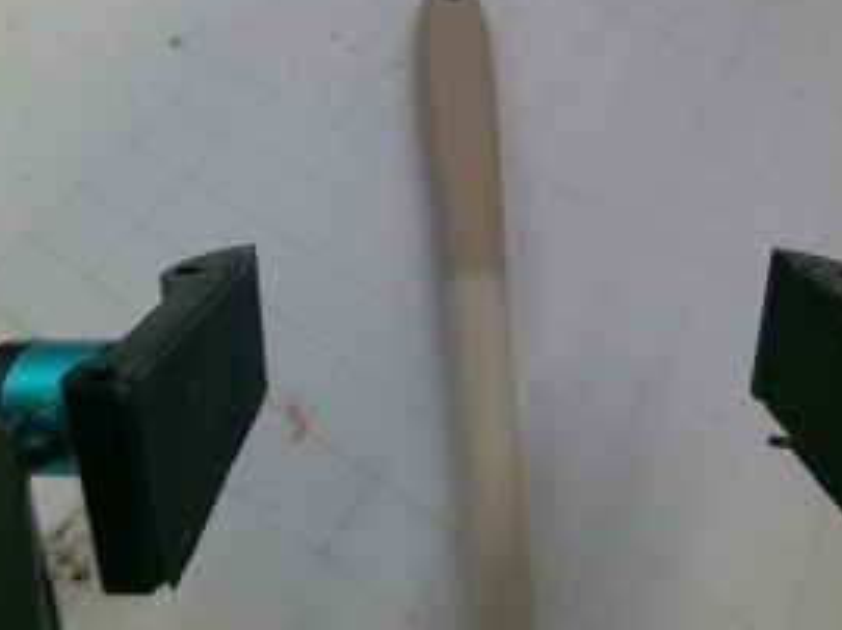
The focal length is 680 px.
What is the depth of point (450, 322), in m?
0.18
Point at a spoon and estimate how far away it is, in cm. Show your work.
Location: (475, 272)
Edge pixels: (442, 304), (508, 299)
Span in pixels = sqrt((508 - 442)**2 + (304 - 299)**2) = 66 px
Real span ~ 1.7 cm
Depth = focal length * real span / span in pixels = 680 * 1.7 / 66 = 17.5 cm
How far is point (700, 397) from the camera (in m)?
0.17
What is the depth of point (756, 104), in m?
0.22
